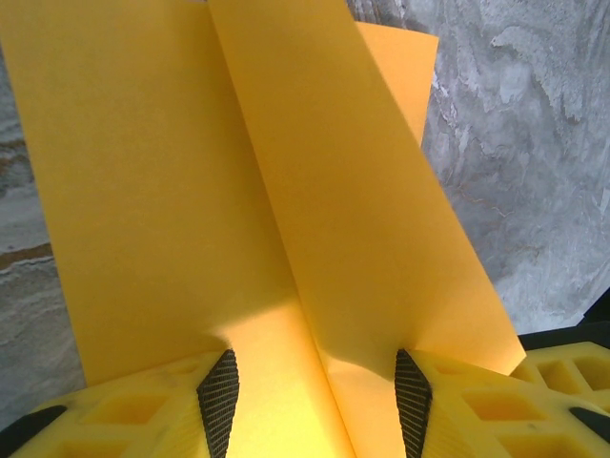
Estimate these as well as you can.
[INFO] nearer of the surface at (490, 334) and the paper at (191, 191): The paper at (191, 191).
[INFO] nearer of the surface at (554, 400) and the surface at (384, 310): The surface at (554, 400).
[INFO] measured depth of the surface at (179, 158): 7 cm.
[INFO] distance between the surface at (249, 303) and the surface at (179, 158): 4 cm.
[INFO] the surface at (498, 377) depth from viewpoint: 7 cm.
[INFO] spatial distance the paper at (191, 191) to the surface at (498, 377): 7 cm.
